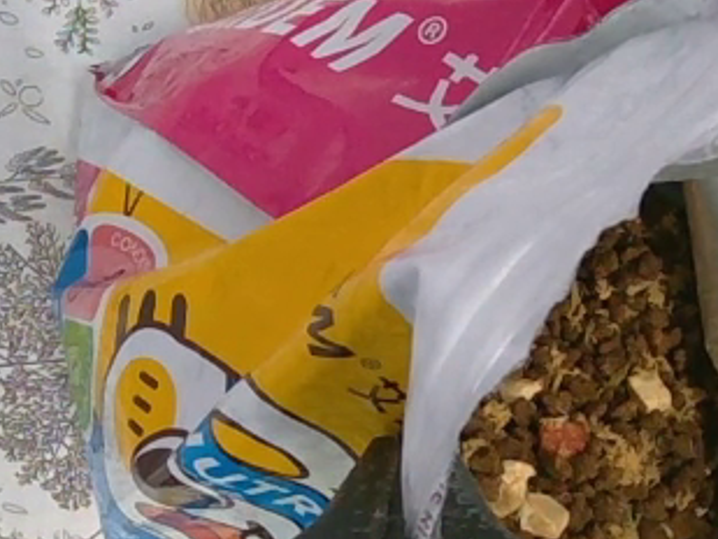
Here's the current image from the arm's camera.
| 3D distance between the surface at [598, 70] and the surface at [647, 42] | 0.3 inches |
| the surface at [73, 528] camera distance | 15.0 inches |
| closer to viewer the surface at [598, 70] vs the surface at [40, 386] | the surface at [598, 70] |
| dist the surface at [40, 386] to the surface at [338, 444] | 10.1 inches |
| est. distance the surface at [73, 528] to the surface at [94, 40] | 7.2 inches |
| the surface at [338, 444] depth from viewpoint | 6.0 inches |
